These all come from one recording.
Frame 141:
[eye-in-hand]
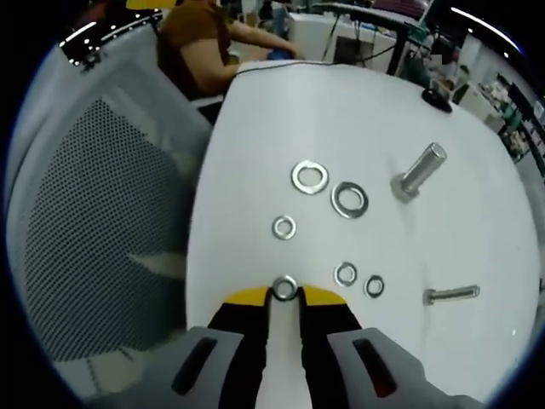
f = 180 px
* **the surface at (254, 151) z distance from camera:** 18.1 centimetres.
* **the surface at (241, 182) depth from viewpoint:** 16.5 centimetres.
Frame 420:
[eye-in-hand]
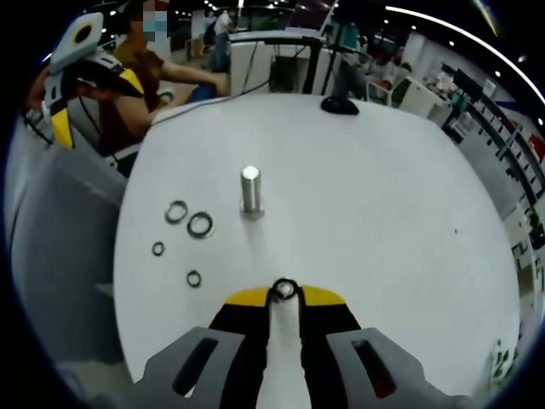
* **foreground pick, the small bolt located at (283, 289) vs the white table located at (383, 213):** The small bolt.
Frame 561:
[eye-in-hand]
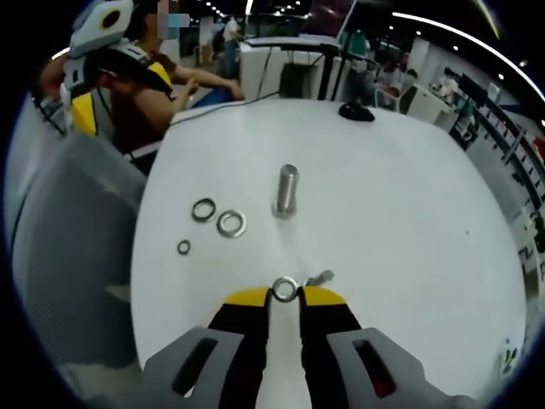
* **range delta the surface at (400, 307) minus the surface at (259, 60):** -124.4 centimetres.
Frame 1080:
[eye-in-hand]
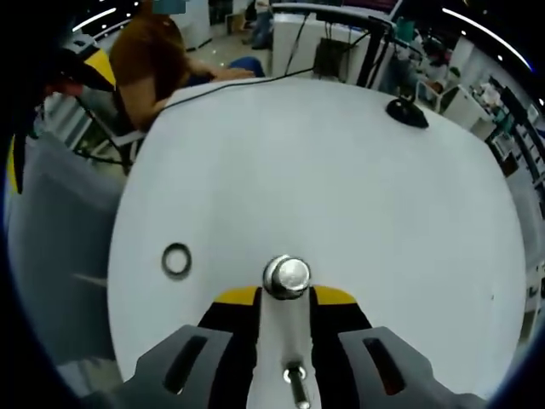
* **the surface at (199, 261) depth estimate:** 14.8 centimetres.
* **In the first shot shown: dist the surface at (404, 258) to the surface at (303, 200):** 10.7 centimetres.
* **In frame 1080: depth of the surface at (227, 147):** 20.4 centimetres.
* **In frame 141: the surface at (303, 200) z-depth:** 15.4 centimetres.
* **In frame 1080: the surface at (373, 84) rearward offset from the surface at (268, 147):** 109.7 centimetres.
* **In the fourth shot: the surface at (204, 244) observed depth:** 15.5 centimetres.
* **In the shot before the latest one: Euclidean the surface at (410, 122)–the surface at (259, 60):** 165.4 centimetres.
